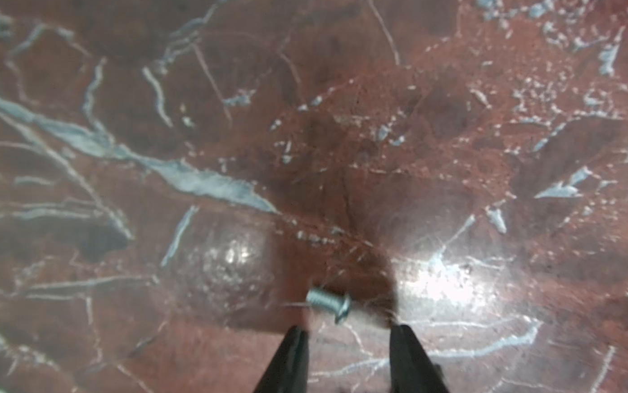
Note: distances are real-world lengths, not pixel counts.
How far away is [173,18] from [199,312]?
8.1 centimetres

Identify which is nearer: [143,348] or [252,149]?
[252,149]

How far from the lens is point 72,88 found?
8.4 cm

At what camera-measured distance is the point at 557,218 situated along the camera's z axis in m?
0.087

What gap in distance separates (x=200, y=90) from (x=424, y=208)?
7.0 centimetres

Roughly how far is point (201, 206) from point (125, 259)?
0.095 feet

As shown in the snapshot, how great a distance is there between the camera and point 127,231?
0.097m

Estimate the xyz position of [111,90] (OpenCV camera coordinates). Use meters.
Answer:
(-0.052, -0.026, 0.083)

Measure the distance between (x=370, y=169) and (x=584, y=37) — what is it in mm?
66

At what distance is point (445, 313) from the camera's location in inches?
3.99

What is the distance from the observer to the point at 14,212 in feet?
0.319

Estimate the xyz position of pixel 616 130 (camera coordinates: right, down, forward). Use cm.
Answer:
(8.8, -1.8, 7.7)

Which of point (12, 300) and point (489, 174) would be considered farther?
point (12, 300)

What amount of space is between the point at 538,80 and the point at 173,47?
9.7cm

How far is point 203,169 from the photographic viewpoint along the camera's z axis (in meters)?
0.089

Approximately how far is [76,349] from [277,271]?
72 millimetres

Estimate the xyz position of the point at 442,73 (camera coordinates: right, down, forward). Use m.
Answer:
(0.034, -0.031, 0.075)

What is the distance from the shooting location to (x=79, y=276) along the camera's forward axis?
0.339ft

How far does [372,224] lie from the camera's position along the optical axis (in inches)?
3.61

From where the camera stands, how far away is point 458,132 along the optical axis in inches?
3.16
